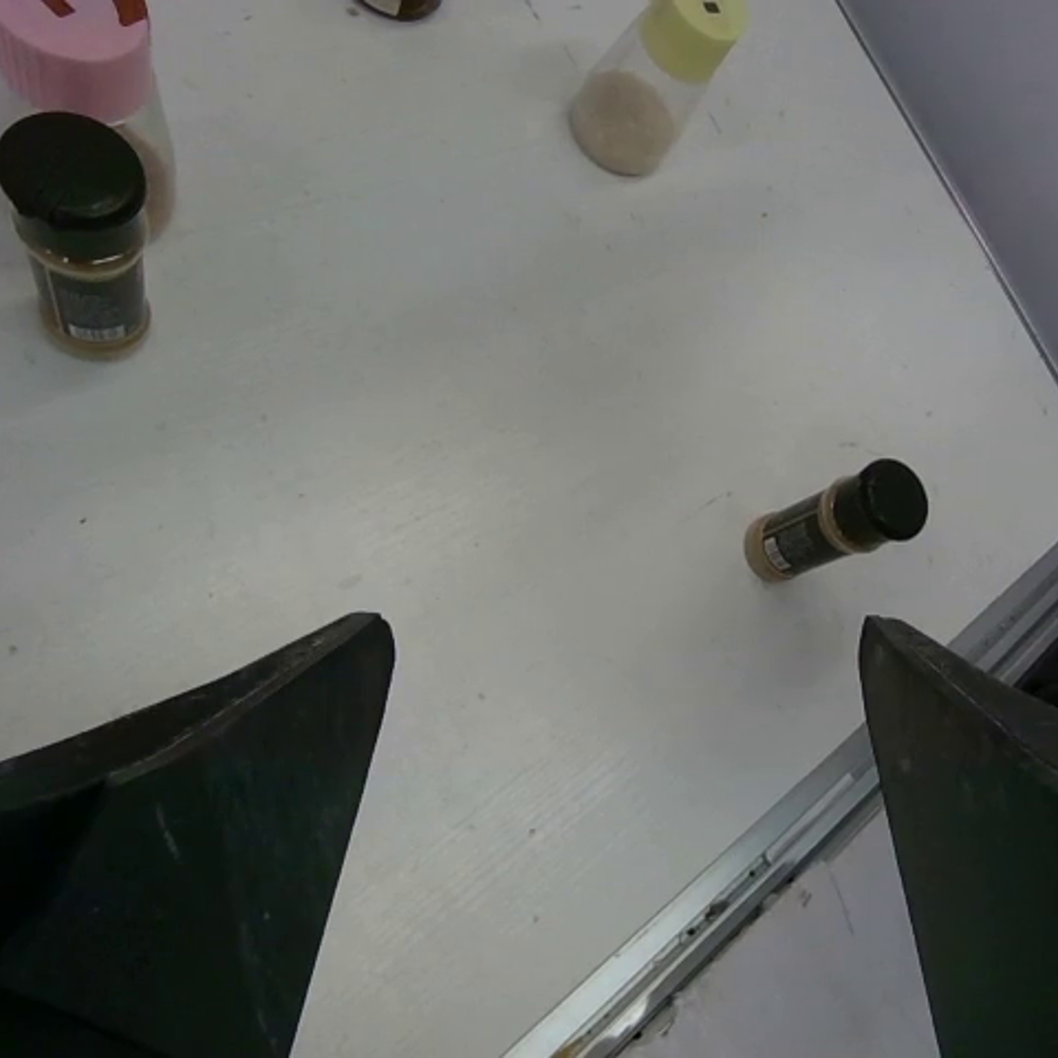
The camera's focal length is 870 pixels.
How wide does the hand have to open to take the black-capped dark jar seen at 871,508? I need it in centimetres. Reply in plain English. It measures about 3.5 centimeters.
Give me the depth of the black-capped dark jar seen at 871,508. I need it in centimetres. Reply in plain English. The black-capped dark jar seen at 871,508 sits about 40.4 centimeters away.
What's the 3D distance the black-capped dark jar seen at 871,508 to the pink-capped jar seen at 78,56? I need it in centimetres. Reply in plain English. About 34.7 centimeters.
